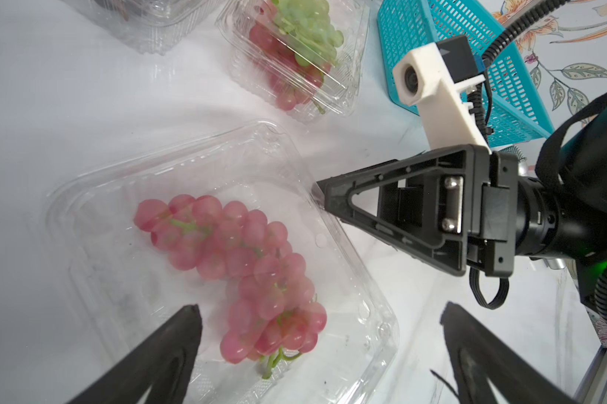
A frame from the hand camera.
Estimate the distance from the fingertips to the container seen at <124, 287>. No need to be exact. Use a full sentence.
Distance from the claw tips to the container seen at <124, 287> is estimated at 13 cm.
